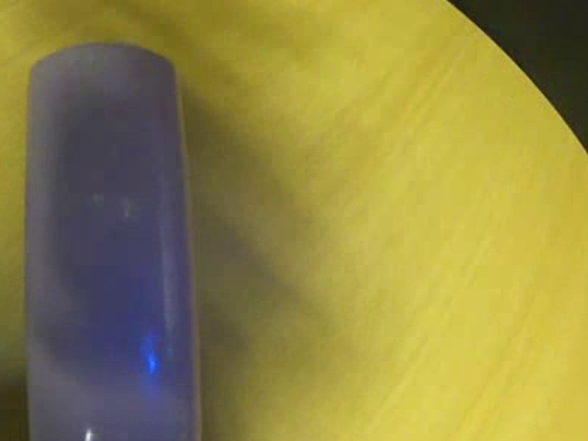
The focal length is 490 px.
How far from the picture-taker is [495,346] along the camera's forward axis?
16.7 centimetres

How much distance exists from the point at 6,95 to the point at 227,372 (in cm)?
11.5

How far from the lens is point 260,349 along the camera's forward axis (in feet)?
0.426

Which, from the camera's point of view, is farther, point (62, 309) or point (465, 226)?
point (465, 226)

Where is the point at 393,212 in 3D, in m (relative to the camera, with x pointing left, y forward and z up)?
(-0.034, 0.162, 0.004)

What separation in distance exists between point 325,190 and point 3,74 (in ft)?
0.354

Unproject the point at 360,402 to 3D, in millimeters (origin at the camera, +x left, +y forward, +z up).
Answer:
(-23, 137, -60)

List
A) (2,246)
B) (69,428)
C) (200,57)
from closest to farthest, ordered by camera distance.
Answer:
(69,428) → (2,246) → (200,57)

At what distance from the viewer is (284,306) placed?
0.136 m

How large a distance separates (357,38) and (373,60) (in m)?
0.013

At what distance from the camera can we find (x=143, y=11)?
0.154 m

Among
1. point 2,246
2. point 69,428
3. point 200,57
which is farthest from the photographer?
point 200,57

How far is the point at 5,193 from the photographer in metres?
0.116

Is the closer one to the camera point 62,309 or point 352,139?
point 62,309

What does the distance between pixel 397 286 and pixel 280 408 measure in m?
0.058

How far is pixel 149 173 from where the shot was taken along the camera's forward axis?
0.315 ft

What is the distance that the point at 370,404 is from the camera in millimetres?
138

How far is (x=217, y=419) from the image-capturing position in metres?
0.119

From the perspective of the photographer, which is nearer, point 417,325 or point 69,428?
point 69,428

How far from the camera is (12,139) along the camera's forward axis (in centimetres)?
12.2

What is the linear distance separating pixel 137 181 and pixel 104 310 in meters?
0.031

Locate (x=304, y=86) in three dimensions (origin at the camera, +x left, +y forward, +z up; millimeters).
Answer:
(-7, 162, 52)
